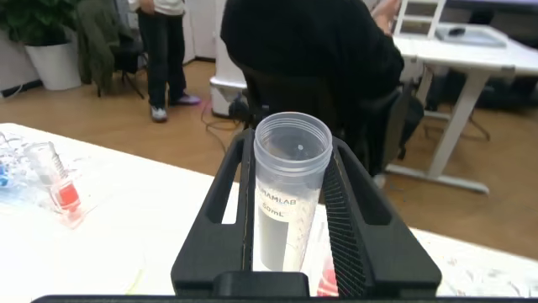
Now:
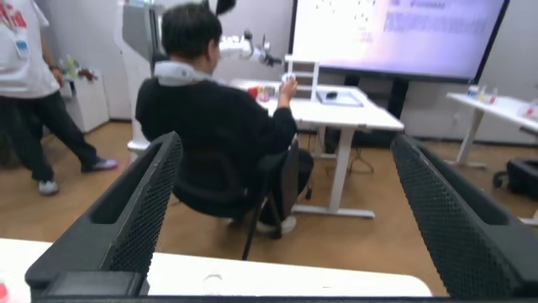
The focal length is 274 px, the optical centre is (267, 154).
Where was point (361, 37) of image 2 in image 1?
out of view
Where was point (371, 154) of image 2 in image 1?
[487, 118]
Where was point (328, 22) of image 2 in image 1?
out of view
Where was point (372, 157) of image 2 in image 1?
[489, 122]
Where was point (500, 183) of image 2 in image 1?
out of view
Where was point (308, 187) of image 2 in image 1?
[405, 145]
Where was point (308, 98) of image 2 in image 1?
[424, 33]
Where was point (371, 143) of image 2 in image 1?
[490, 104]
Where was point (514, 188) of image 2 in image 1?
out of view
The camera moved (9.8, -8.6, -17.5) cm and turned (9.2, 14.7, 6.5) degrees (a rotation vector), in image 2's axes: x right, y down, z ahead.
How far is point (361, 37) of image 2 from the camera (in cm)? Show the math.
Match in image 1: out of view, so can't triangulate
Estimated depth ≈ 261.8 cm
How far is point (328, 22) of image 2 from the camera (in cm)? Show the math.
Match in image 1: out of view, so can't triangulate
Estimated depth ≈ 258.5 cm
